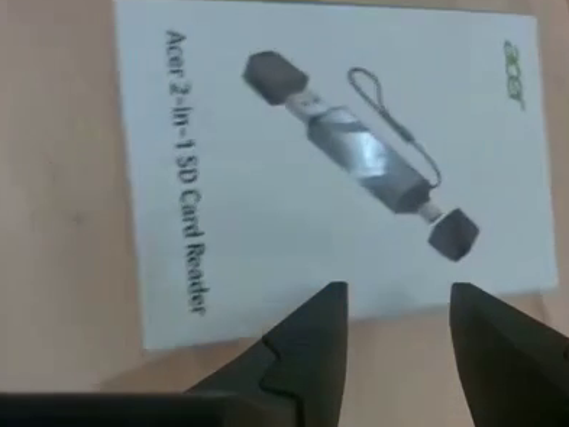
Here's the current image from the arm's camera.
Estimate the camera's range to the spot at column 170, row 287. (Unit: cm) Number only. 12.2
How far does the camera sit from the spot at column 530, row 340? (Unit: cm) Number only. 7.0
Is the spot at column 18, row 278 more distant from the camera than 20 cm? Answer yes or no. no
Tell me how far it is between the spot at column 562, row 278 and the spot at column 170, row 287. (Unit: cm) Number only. 12.0
